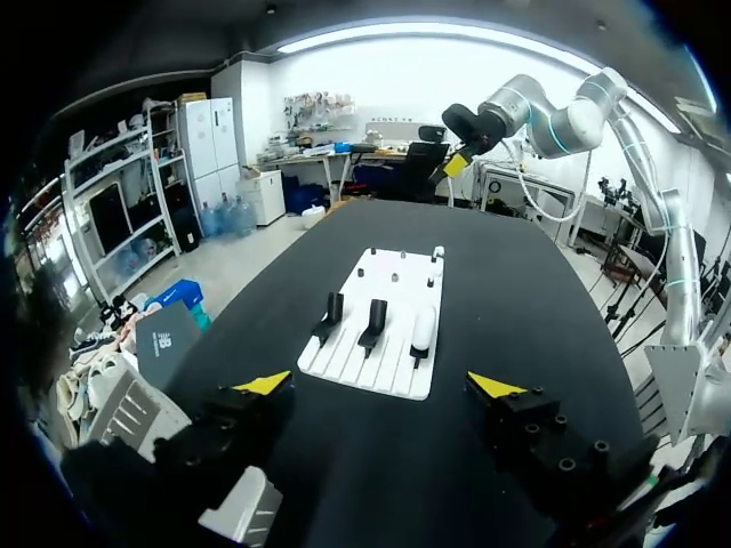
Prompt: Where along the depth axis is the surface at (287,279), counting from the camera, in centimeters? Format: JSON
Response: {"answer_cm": 43}

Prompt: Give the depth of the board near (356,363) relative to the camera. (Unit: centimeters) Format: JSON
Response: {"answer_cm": 27}

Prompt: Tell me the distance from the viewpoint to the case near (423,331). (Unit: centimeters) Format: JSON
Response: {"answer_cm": 26}

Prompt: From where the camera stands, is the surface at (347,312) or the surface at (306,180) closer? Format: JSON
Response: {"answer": "surface at (347,312)"}

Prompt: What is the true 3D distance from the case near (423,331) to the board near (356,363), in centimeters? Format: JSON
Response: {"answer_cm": 9}

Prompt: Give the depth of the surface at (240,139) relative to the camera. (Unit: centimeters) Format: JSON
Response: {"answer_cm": 251}

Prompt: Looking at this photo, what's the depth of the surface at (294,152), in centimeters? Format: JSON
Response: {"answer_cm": 274}

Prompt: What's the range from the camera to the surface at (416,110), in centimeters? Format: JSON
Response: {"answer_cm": 240}

